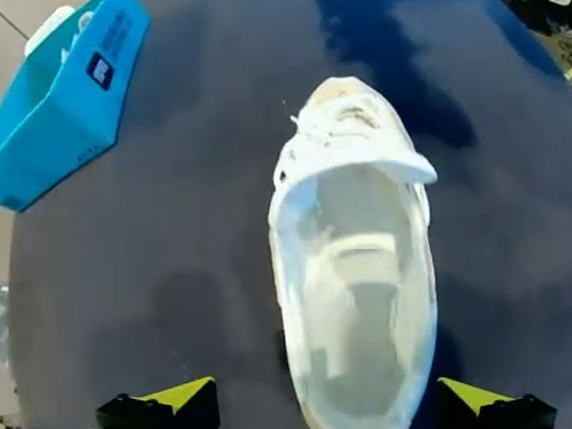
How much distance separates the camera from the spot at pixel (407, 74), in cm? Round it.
About 31 cm.
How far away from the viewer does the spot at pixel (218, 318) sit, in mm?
About 263 mm.
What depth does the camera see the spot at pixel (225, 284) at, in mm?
About 272 mm.
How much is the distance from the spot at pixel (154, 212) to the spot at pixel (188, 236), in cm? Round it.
About 6 cm.
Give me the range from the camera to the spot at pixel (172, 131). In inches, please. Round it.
About 14 in.
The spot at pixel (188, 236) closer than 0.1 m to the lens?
Nope.
